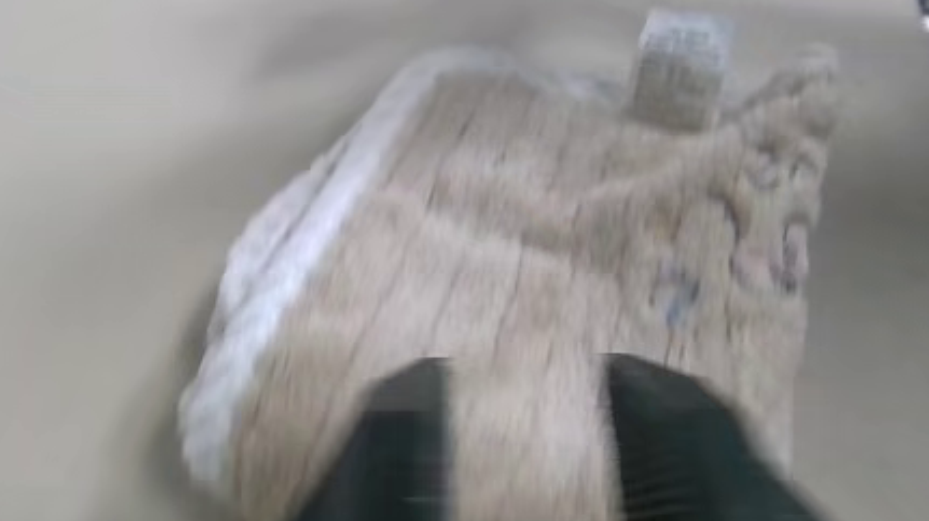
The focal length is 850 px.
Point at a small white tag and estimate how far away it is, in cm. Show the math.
Pixel: (682, 65)
Edge pixels: (670, 127), (688, 17)
Size in the image = √((688 − 670)² + (127 − 17)²) = 111 px
Real size ≈ 3.1 cm
Depth = focal length × real size ÷ size in the image = 850 × 3.1 ÷ 111 = 23.7 cm
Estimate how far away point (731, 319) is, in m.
0.18
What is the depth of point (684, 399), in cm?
8.7
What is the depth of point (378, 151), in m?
0.21
